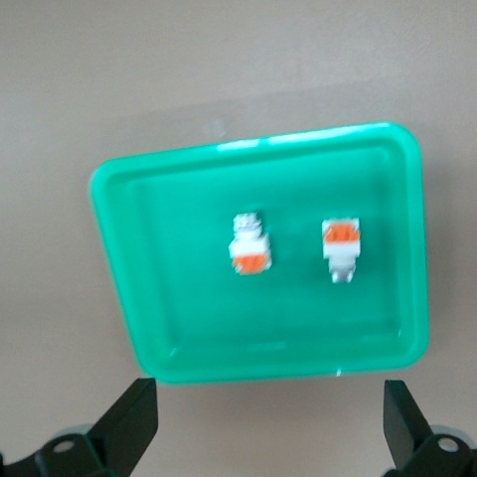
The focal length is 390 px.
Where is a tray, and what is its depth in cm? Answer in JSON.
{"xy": [174, 309], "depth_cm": 45.5}
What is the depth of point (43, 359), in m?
0.488
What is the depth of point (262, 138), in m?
0.369
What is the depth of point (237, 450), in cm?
50.8
